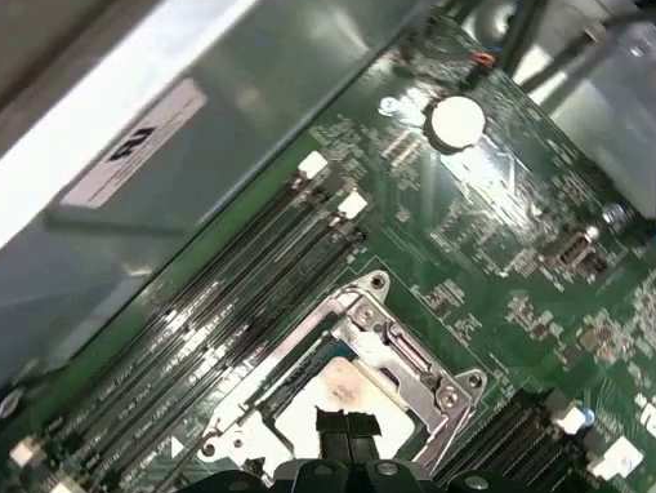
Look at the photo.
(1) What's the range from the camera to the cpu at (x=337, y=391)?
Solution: That's 19.8 cm.
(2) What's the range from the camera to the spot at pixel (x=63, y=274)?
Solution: That's 11.8 cm.
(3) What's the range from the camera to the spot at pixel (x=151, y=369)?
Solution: That's 20.0 cm.
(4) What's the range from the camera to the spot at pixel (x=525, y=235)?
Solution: That's 20.9 cm.
